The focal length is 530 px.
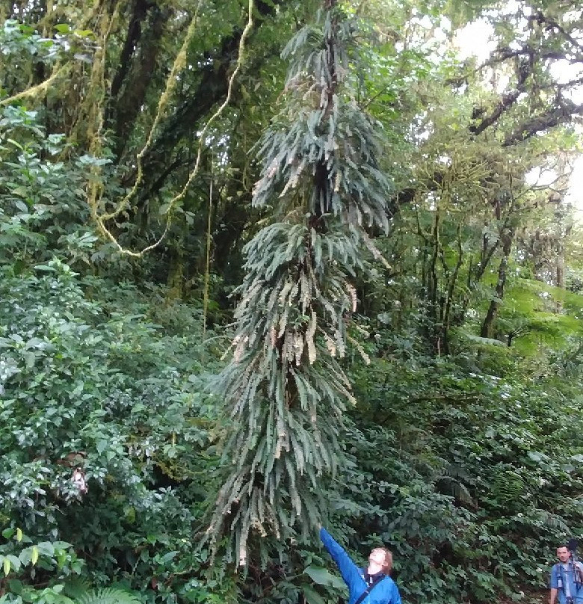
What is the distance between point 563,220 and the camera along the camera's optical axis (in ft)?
43.4

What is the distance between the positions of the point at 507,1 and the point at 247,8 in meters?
3.53

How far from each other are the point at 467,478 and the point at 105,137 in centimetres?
597

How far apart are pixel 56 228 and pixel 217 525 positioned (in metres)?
3.06

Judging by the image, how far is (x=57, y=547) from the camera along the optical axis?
114 inches

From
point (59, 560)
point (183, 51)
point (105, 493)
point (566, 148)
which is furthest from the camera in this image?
point (566, 148)

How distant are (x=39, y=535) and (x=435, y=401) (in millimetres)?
5713

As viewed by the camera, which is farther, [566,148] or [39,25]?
[566,148]

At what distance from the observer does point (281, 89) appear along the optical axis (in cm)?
685

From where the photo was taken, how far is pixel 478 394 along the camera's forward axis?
7.74 metres

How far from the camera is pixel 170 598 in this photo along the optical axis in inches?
134

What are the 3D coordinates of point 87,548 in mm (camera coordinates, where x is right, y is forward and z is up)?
(-1358, 3502, -1636)

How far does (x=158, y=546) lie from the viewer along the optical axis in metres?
3.66

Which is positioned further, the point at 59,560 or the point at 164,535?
the point at 164,535

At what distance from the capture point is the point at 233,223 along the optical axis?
7.91 m

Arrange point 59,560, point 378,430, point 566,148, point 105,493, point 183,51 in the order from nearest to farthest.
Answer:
1. point 59,560
2. point 105,493
3. point 183,51
4. point 378,430
5. point 566,148

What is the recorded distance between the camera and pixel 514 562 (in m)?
6.46

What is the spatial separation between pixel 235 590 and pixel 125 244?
405 centimetres

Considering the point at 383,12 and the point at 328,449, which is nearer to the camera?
the point at 328,449

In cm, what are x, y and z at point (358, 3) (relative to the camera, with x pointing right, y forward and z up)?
(89, 705, 399)

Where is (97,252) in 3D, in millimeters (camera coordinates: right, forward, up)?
(-1961, 5332, 503)

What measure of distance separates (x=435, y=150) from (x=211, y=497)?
7.20 m

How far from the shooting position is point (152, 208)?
6719 millimetres
